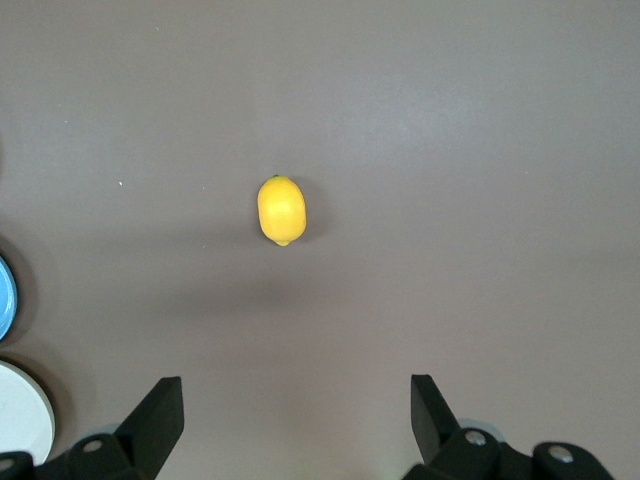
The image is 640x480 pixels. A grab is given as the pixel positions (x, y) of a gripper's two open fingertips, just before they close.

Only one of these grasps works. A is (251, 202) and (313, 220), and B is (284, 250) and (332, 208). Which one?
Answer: A

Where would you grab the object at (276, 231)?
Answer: [[253, 213], [314, 208]]

